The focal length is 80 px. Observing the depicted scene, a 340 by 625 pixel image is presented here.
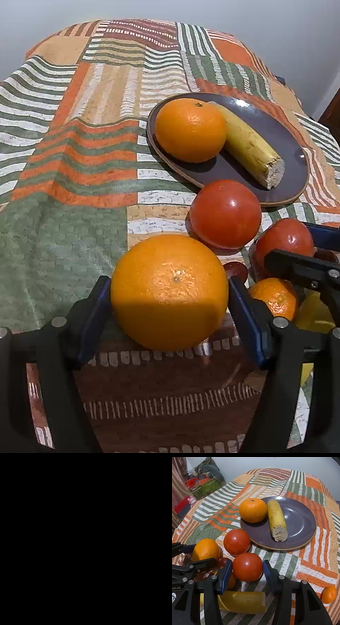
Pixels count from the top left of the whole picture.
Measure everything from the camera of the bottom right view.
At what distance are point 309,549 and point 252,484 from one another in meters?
0.382

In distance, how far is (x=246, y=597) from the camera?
0.080 meters

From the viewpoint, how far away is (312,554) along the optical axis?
0.429 feet

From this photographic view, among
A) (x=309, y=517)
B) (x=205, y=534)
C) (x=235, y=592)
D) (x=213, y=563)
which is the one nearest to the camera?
(x=235, y=592)

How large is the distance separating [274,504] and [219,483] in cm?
162.0

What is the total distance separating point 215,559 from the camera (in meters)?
0.122

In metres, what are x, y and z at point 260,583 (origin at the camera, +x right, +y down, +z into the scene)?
(0.008, 0.068, 0.116)

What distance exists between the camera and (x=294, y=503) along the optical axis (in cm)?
20.1

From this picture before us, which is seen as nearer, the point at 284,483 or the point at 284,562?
the point at 284,562

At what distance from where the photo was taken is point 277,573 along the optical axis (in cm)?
8.6

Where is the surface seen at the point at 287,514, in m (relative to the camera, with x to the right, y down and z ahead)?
(0.083, -0.070, 0.192)

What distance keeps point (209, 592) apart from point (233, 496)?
36.4 centimetres

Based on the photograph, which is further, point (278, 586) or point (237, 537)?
point (237, 537)

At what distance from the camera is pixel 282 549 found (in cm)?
13.2

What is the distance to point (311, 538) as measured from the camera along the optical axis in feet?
0.428

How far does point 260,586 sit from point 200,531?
0.696 ft

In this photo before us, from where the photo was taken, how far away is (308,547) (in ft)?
0.453

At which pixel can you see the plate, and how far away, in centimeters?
(301, 524), 16.8 centimeters
